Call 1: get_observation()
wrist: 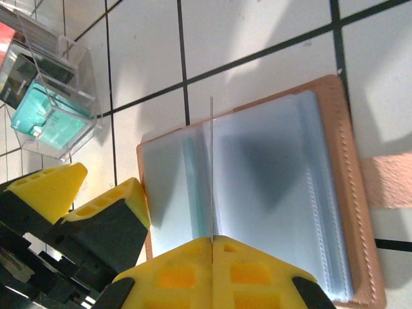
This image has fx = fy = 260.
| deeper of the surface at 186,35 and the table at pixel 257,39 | The surface at 186,35 |
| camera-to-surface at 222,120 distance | 6.1 inches |
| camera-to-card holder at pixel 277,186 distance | 5.1 inches |
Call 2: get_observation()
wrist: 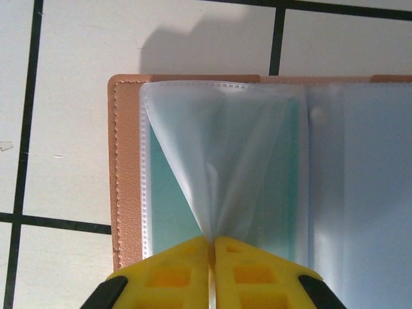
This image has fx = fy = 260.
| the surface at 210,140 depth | 3.8 inches |
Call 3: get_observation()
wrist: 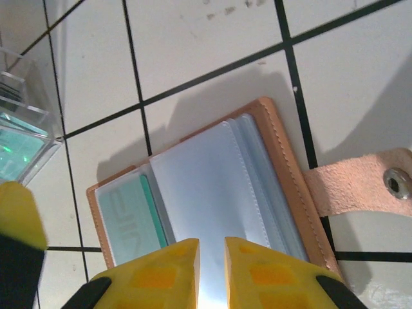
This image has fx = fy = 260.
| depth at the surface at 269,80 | 4.9 inches |
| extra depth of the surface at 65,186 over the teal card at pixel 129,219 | 2.3 inches |
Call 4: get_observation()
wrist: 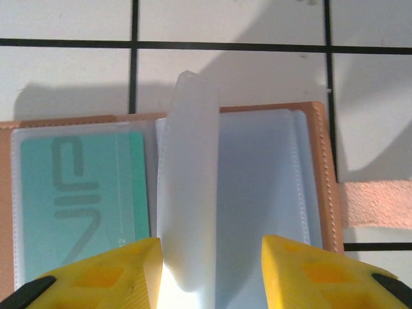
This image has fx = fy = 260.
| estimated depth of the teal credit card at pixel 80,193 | 4.4 inches |
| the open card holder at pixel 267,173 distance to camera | 4.6 inches |
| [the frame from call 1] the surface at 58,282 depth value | 6.0 inches |
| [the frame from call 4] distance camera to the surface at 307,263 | 2.7 inches |
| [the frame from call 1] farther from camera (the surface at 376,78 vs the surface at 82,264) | The surface at 82,264 |
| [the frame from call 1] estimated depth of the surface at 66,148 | 11.4 inches |
